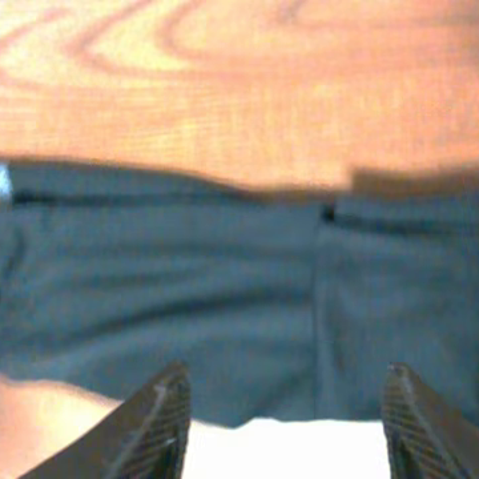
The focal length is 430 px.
Aligning the TCP with the black fabric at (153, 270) requires a shift to the left.
Depth-wise, along the approach, the black fabric lies in front of the fingers by 250 mm.
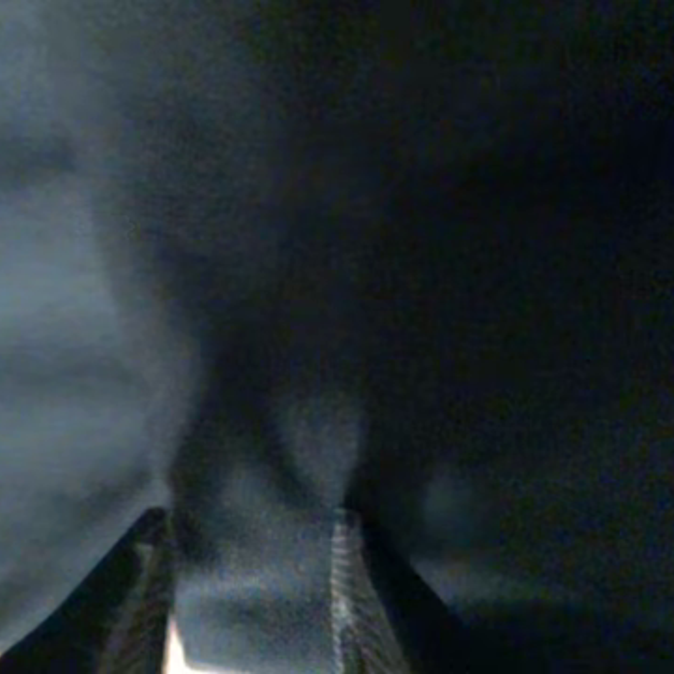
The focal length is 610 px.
Aligning the TCP with the black fabric at (437, 270) requires a shift to the right.
Depth-wise, along the approach, the black fabric at (437, 270) lies in front of the fingers by 18 mm.
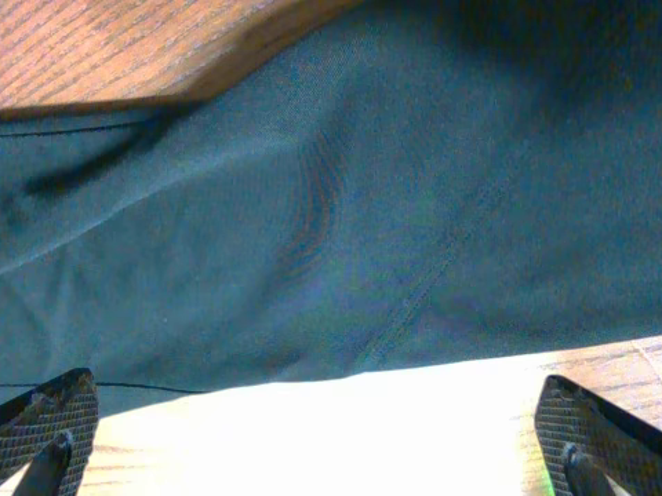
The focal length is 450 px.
Aligning the TCP with the black fabric at (464, 190) requires a shift to the right.
Depth-wise, along the approach, the black fabric at (464, 190) lies in front of the fingers by 70 mm.
